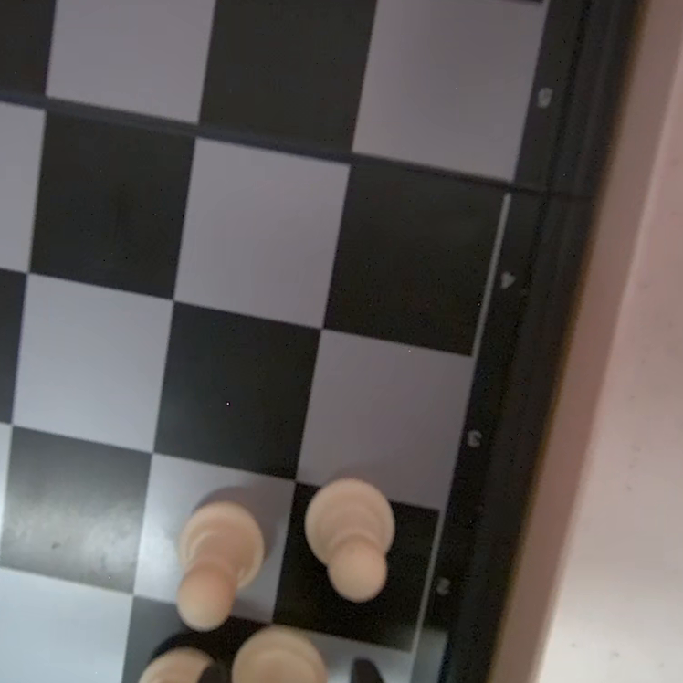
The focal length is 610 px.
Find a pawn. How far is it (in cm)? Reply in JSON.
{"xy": [346, 510], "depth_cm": 10.7}
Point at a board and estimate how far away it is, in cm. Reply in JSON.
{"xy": [30, 133], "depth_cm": 11.1}
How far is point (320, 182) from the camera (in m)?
0.109
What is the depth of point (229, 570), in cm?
10.2
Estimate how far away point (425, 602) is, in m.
0.116
